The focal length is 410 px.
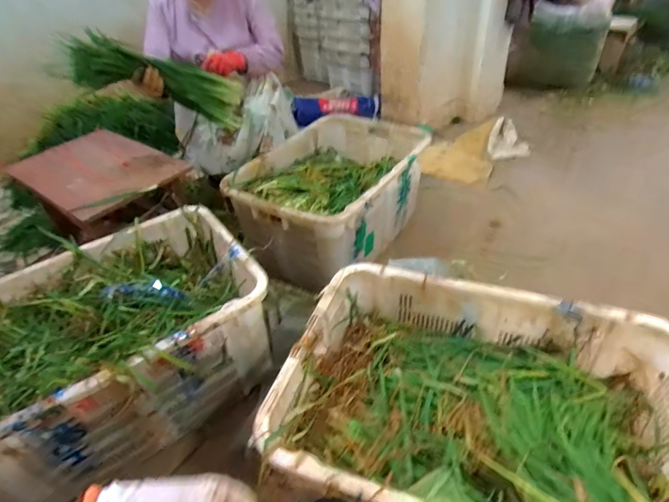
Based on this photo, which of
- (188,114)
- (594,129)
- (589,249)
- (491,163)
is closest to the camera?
(589,249)

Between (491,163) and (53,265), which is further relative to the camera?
(491,163)

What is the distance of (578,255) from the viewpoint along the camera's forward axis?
1482 mm

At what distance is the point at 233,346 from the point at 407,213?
0.923 m

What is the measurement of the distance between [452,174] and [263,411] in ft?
5.382

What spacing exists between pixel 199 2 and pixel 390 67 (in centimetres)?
115.4

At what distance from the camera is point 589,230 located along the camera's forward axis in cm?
155.9

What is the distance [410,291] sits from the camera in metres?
0.948

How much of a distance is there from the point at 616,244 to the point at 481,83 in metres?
1.418

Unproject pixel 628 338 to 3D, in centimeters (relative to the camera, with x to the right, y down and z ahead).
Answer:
(56.5, 16.8, 79.7)

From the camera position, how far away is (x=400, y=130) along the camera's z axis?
1.627 m

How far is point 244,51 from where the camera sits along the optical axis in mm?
1586

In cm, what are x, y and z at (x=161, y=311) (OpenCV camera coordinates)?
(-42.4, 14.9, 101.4)

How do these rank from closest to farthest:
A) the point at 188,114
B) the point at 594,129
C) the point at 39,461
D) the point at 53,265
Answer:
1. the point at 39,461
2. the point at 53,265
3. the point at 188,114
4. the point at 594,129

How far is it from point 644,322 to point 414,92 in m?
1.870

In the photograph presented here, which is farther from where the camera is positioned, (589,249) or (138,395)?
(589,249)

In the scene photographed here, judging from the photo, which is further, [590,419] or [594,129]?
[594,129]

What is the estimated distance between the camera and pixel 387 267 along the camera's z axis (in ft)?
3.134

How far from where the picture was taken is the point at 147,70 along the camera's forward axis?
141.8 centimetres

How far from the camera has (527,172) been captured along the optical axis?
6.705 ft

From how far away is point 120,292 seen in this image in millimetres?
1096

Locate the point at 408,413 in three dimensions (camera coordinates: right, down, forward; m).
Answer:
(0.141, 0.309, 0.788)

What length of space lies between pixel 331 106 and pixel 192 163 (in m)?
1.023
